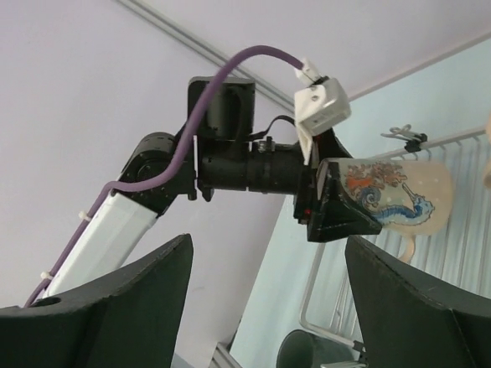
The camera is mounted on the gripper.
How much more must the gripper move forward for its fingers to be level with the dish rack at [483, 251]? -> I'd say 121 millimeters.
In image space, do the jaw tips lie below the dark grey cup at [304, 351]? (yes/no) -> No.
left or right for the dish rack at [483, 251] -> It's right for the dish rack at [483, 251].
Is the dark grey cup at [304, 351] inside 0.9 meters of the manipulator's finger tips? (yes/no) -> yes
